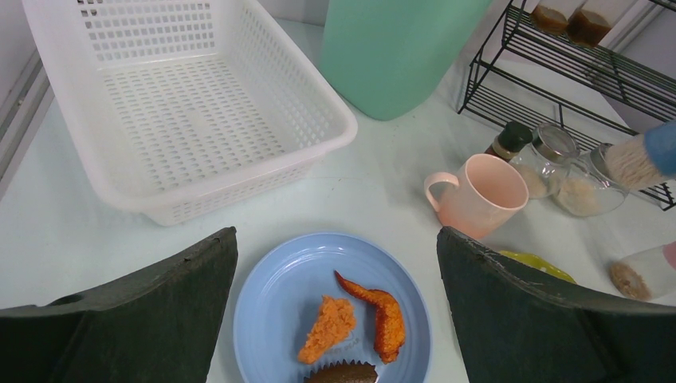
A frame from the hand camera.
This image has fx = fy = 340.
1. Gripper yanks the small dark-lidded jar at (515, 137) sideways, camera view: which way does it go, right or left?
left
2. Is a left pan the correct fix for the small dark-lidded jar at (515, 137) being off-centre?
no
